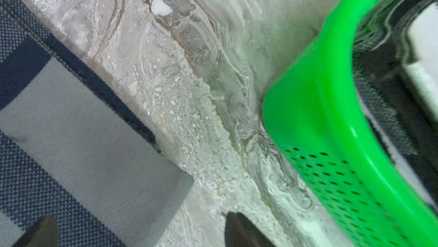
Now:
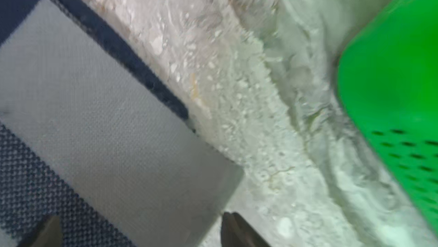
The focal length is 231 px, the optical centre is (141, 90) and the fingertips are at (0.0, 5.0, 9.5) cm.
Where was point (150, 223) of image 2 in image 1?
[127, 219]
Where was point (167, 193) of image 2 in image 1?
[140, 197]
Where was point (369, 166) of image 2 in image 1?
[289, 176]
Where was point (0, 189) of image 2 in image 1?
[18, 197]
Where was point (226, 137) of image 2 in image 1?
[184, 156]
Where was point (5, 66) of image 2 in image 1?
[24, 107]
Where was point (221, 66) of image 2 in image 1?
[180, 103]
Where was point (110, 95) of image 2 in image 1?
[99, 126]
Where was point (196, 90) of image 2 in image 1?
[162, 121]
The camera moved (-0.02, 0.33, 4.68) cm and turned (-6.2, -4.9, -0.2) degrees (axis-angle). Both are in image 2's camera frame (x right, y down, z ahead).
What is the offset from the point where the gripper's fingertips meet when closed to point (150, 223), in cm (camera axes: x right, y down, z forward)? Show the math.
Same point in image 1: (127, 219)
Lens distortion: small, but non-square pixels can throw off triangulation
Depth by eye ≈ 10.4 cm
Right of the camera ≈ 0.4 cm
Down from the camera ≈ 5.6 cm
From the fingertips = (right, down, depth) - fingertips = (0.4, 5.6, 10.4) - (0.0, 5.0, 9.5) = (0.4, 0.6, 0.9) cm
Would closing now pinch that exact spot? maybe
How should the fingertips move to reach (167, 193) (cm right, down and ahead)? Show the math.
Same point in image 1: (140, 197)
Lens distortion: small, but non-square pixels can throw off triangulation
Depth by eye ≈ 10.7 cm
Right of the camera ≈ 1.2 cm
Down from the camera ≈ 4.5 cm
From the fingertips = (right, down, depth) - fingertips = (1.2, 4.5, 10.7) - (0.0, 5.0, 9.5) = (1.2, -0.5, 1.2) cm
Would closing now pinch that exact spot? maybe
